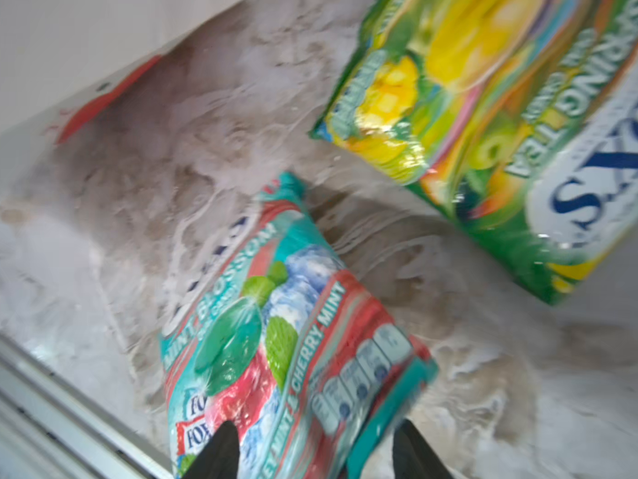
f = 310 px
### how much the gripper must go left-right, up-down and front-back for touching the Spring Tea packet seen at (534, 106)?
9.3 cm right, 8.4 cm up and 7.8 cm forward to reach the Spring Tea packet seen at (534, 106).

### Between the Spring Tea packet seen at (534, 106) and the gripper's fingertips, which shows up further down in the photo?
In the photo, the gripper's fingertips appear further down.

